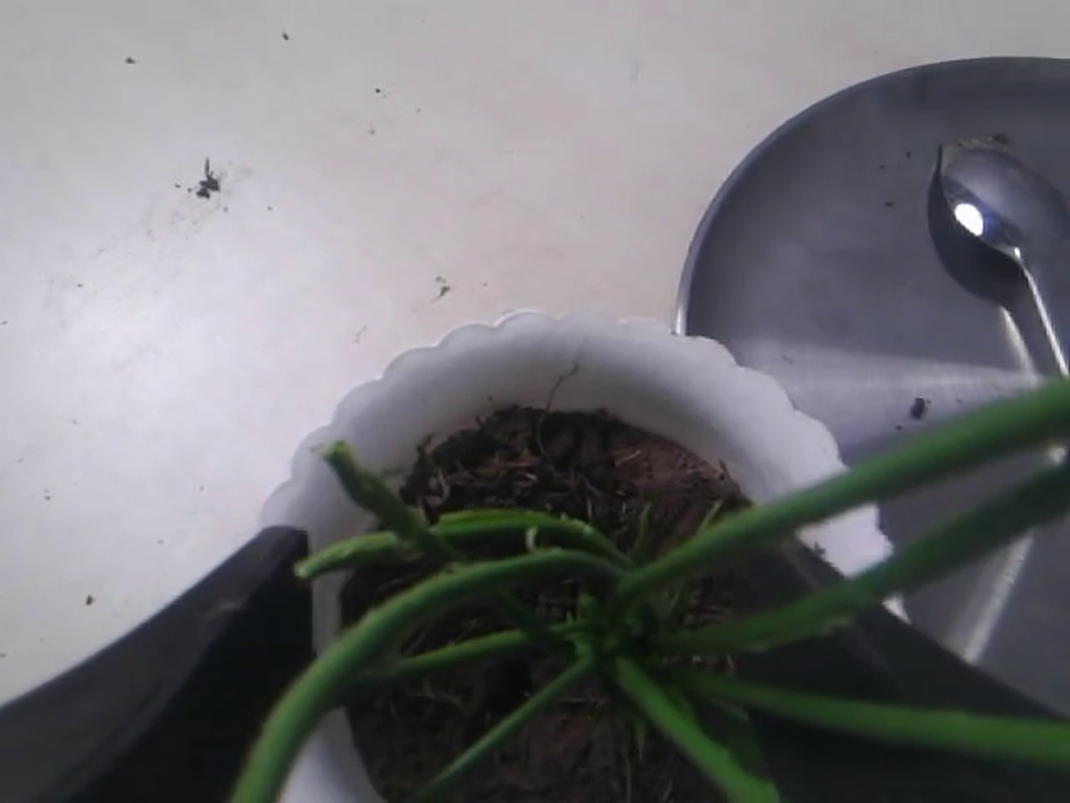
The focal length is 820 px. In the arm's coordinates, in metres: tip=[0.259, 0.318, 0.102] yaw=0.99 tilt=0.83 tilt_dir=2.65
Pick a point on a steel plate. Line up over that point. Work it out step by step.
Steel plate: pixel (836, 251)
Going straight down, the gripper lands at: (560, 686)
Gap right in the image ≈ 0.094 m
Gap up in the image ≈ 0.139 m
Image right, in the arm's axes = (cos(yaw), sin(yaw)) = (cos(0.99), sin(0.99)) = (0.549, 0.836)
Image up, in the arm's axes = (-sin(yaw), cos(yaw)) = (-0.836, 0.549)
Move = gap right × image right + gap up × image up = 0.094 × (0.549, 0.836) + 0.139 × (-0.836, 0.549) = (-0.065, 0.155) m
New position = tip + move = (0.259, 0.318) + (-0.065, 0.155) = (0.194, 0.473) m
Length of the move = √((-0.065)² + 0.155²) = 0.168 m
Lined up before the move (within 0.02 m)? 0.168 ≥ 0.02, so no
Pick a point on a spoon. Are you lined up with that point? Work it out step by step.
Spoon: pixel (990, 216)
Going straight down, the gripper lands at: (560, 686)
Gap right in the image ≈ 0.145 m
Gap up in the image ≈ 0.149 m
Image right, in the arm's axes = (cos(yaw), sin(yaw)) = (cos(0.99), sin(0.99)) = (0.549, 0.836)
Image up, in the arm's axes = (-sin(yaw), cos(yaw)) = (-0.836, 0.549)
Move = gap right × image right + gap up × image up = 0.145 × (0.549, 0.836) + 0.149 × (-0.836, 0.549) = (-0.045, 0.203) m
New position = tip + move = (0.259, 0.318) + (-0.045, 0.203) = (0.214, 0.521) m
Length of the move = √((-0.045)² + 0.203²) = 0.208 m
Lined up (within 0.02 m)? 0.208 ≥ 0.02, so no
